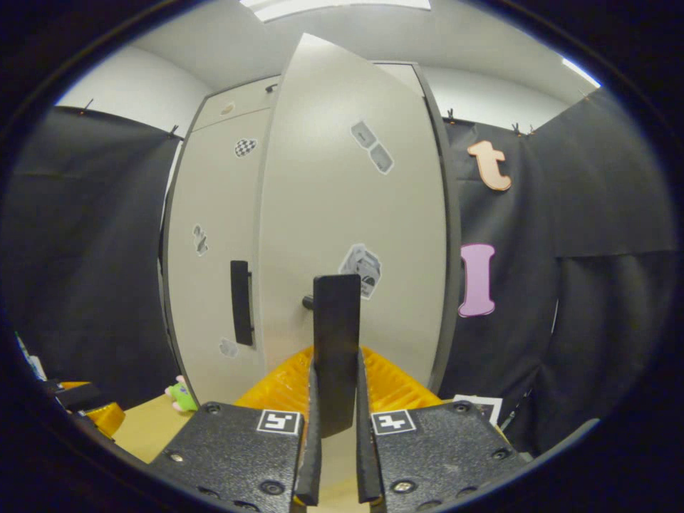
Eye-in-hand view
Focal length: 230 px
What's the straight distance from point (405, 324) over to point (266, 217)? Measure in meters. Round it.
~0.28 meters
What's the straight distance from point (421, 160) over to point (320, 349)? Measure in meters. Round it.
~0.33 meters
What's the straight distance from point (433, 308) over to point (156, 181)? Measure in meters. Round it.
~1.31 meters
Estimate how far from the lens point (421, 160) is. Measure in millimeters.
~309 millimeters
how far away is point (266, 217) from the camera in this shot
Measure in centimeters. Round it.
~35 centimeters
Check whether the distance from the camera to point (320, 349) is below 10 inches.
yes
